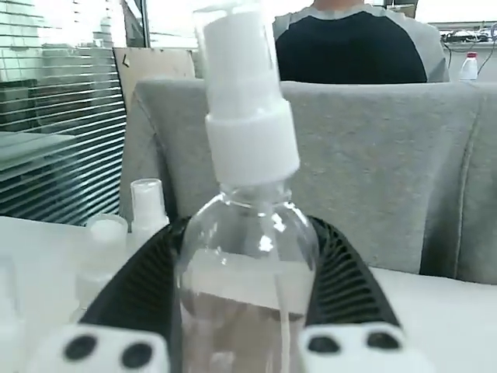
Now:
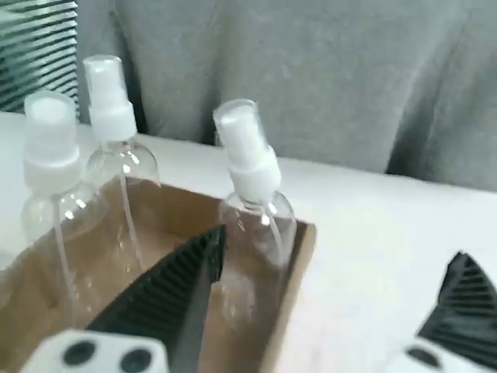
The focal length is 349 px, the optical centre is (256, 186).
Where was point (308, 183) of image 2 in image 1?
hidden
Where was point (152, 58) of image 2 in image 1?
[187, 172]
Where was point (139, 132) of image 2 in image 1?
hidden
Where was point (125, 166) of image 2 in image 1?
hidden
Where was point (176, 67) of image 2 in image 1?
[208, 178]
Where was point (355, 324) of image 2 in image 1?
out of view
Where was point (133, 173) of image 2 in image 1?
hidden
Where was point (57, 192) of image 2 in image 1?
hidden
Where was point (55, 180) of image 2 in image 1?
hidden
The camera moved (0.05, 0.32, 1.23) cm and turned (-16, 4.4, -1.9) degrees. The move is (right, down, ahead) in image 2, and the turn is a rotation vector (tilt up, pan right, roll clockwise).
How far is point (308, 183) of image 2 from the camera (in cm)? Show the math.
Match in image 1: hidden, so can't triangulate
Depth ≈ 34.3 cm
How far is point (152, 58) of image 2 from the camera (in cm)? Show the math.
Match in image 1: (187, 172)
Lens distortion: small
With the camera's turn undone = (187, 172) rotated by (16, -4.4, 1.9) degrees = (156, 66)
Parallax in y = 66 - 58 = 8 px, too small to triangulate
Depth ≈ 36.7 cm
